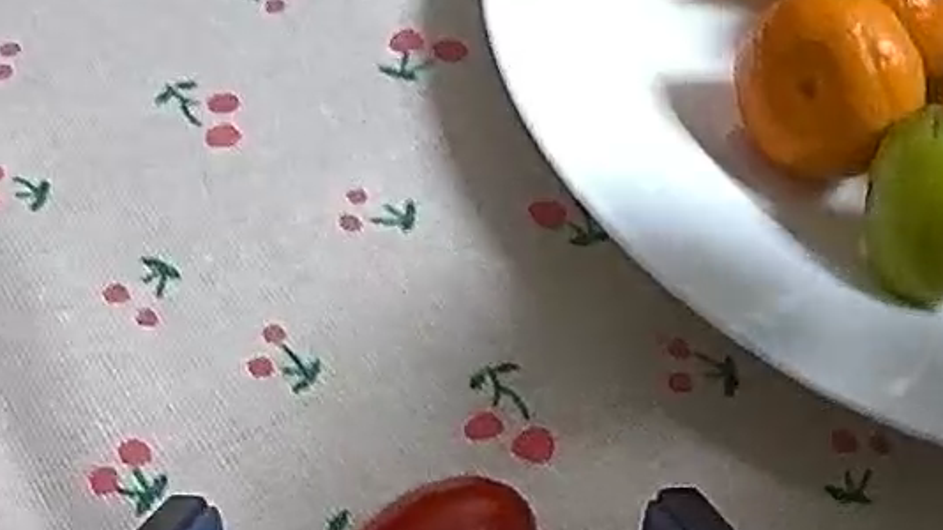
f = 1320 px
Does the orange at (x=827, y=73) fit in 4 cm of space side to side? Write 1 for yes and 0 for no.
1
